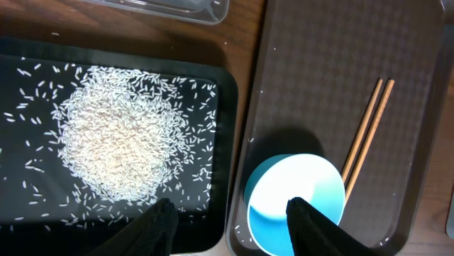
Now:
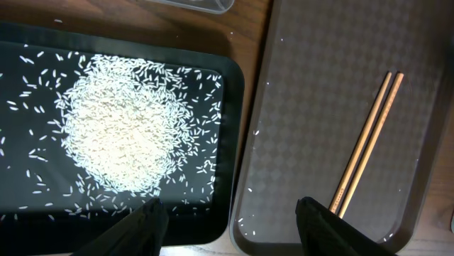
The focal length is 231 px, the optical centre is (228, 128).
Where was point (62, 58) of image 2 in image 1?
[58, 70]
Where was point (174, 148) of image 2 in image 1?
[170, 156]
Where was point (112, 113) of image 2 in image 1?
[108, 123]
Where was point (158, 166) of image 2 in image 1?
[154, 174]
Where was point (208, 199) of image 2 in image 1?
[204, 207]
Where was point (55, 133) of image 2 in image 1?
[52, 143]
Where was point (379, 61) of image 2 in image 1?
[370, 68]
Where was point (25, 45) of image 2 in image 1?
[23, 58]
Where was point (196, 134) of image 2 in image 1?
[191, 142]
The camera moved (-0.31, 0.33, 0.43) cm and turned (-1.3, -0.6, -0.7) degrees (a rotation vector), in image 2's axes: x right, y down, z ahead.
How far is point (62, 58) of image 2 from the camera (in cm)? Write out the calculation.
Match in image 1: (58, 70)
Lens distortion: small
Without the rotation = (58, 70) rotated by (1.3, 0.6, 0.7) degrees = (61, 63)
Disparity in y = 63 - 58 = 5 px, too small to triangulate
Depth ≈ 20.8 cm
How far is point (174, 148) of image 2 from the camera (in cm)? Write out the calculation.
Match in image 1: (170, 156)
Lens distortion: small
Without the rotation = (170, 156) rotated by (1.3, 0.6, 0.7) degrees = (172, 150)
Disparity in x = 172 - 174 = -2 px, too small to triangulate
Depth ≈ 24.7 cm
